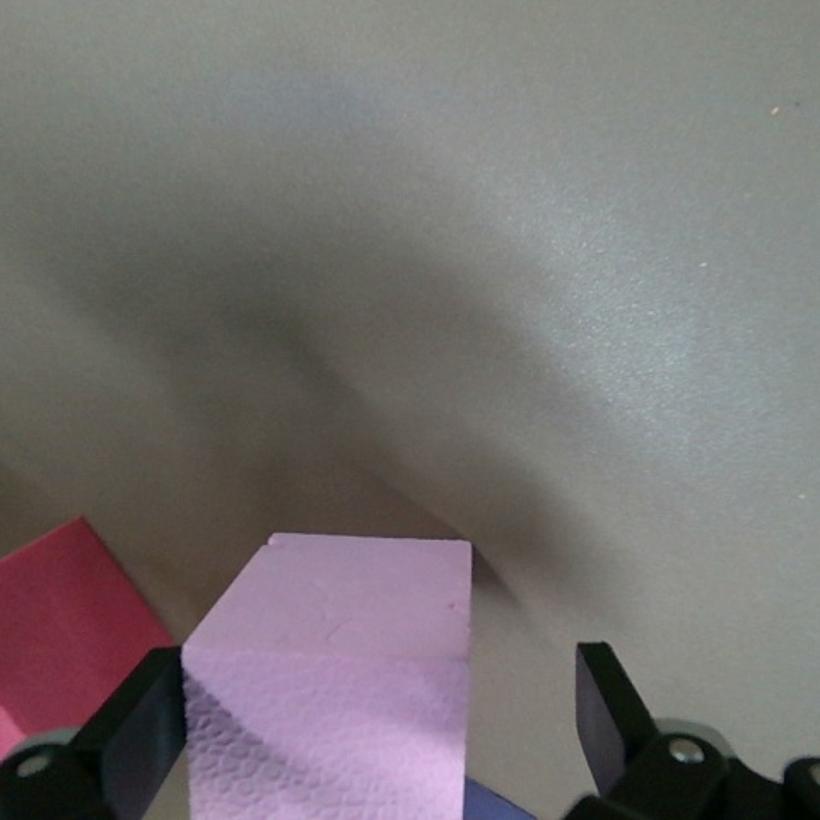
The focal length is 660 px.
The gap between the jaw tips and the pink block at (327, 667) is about four centimetres.
